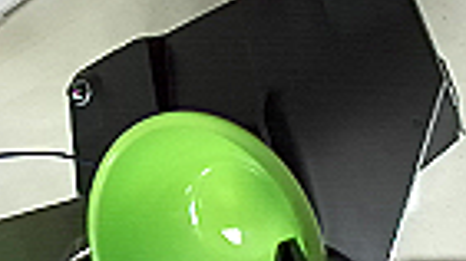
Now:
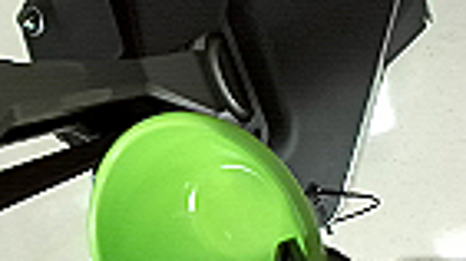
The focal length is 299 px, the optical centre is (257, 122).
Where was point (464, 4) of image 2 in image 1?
out of view
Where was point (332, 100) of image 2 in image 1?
[363, 212]
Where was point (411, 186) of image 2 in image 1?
out of view
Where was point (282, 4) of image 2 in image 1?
[317, 110]
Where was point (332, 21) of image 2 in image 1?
[366, 132]
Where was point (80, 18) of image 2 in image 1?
[124, 96]
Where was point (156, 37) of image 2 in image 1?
hidden
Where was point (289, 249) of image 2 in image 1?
on the gripper
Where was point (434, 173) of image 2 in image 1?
out of view
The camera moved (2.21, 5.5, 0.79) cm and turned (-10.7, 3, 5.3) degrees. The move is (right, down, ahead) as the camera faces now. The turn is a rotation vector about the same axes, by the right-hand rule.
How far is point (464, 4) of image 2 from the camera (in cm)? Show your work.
In image 1: out of view, so can't triangulate
Depth ≈ 57.8 cm
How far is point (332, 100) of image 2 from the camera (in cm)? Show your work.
In image 1: (363, 212)
Lens distortion: small
Corrected for the turn = (363, 212) rotated by (10.7, -3, -5.3) degrees = (347, 144)
Shift in y = 144 - 100 = 44 px
Pixels from centre = 144 - 122 = 22 px
Depth = (focal length × move down - pixels from centre × move ahead) / shift = (299 × 5.5 - 22 × 0.79) / 44 = (1644.5 - 17.38) / 44 = 1627.12 / 44 = 37.0 cm
